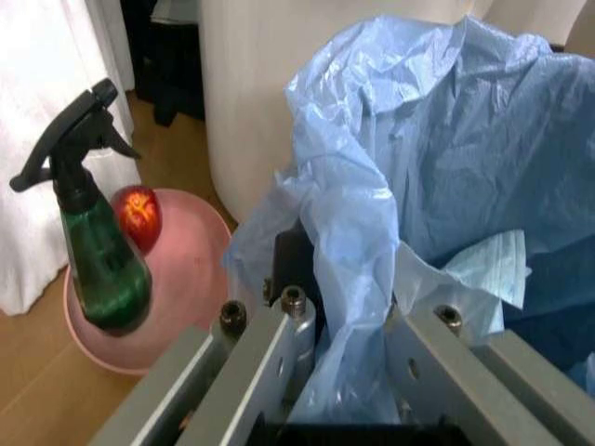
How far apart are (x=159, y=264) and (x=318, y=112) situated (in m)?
0.391

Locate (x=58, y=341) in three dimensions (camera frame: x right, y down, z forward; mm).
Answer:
(-292, 108, 365)

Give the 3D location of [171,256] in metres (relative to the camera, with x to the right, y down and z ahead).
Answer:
(-0.179, 0.035, 0.435)

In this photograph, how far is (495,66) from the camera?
0.150 meters

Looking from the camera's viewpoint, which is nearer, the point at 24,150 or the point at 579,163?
the point at 579,163

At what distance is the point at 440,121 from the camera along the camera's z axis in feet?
0.551

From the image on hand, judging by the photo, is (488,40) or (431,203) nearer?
(488,40)

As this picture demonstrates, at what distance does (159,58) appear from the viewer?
1.950ft

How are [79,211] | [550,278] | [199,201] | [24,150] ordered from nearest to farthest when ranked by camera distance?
1. [550,278]
2. [79,211]
3. [24,150]
4. [199,201]

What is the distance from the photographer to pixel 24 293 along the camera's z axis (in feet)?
1.171

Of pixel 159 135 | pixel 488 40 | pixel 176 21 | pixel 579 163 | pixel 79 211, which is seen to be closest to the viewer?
pixel 488 40

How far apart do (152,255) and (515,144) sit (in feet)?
1.406

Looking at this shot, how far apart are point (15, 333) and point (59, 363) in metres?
0.063

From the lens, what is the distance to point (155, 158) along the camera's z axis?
520 mm

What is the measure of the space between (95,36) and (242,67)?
0.156m

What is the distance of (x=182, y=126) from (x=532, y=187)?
1.766ft

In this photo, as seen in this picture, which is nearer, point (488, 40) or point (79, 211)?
point (488, 40)

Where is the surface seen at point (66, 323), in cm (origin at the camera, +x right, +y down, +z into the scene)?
(-28.9, 9.4, 37.5)

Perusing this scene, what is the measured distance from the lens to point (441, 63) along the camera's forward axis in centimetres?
13.8

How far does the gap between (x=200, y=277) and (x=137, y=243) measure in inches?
3.49

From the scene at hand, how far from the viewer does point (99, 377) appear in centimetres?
35.6

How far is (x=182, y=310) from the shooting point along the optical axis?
0.398 metres

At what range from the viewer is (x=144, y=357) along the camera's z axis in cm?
36.3
